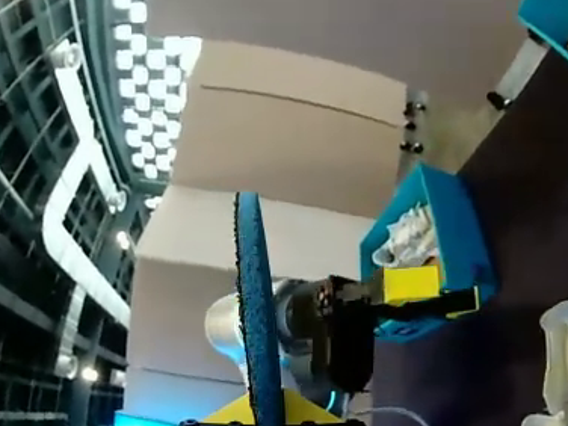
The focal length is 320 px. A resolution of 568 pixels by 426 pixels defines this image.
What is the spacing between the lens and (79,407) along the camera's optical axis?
487.7 centimetres

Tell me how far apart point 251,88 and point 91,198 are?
551.2 cm

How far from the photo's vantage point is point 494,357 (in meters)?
0.46

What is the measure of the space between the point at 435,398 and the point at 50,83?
6818 millimetres

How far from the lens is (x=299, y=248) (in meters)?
2.05

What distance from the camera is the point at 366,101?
8.156 feet

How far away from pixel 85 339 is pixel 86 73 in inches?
217.93

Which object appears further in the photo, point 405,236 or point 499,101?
point 499,101

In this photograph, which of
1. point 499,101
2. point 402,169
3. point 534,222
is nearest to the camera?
point 534,222

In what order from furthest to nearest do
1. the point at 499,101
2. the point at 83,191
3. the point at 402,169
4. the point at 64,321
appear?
the point at 83,191 → the point at 64,321 → the point at 402,169 → the point at 499,101

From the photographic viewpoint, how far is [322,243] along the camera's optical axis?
7.031 feet

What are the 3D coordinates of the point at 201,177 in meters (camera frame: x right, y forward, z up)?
(-0.617, 2.358, 0.282)

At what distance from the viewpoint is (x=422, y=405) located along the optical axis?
624 millimetres

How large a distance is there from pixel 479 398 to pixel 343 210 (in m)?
2.10

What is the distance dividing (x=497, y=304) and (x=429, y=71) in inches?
51.51

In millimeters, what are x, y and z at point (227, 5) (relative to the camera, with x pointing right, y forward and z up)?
(-226, 1148, 912)

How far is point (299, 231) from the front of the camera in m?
2.20

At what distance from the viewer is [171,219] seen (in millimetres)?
2023

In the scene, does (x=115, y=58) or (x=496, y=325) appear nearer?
(x=496, y=325)

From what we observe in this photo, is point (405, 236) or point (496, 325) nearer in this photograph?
point (496, 325)

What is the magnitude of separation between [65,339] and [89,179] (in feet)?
11.17

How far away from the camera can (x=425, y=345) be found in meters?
0.70

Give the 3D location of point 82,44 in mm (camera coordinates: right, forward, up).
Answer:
(-3694, 4572, 3449)
